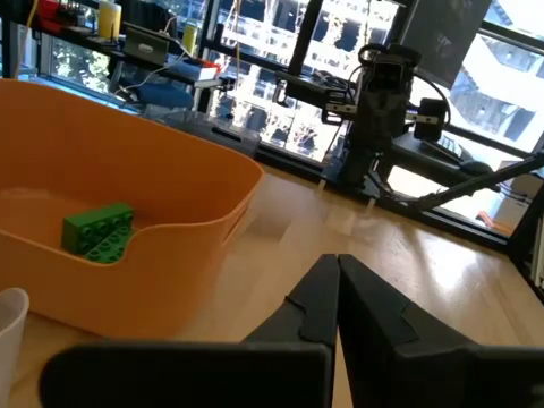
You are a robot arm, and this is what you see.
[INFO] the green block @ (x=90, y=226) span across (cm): 3.0
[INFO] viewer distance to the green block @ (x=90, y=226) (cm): 33.8
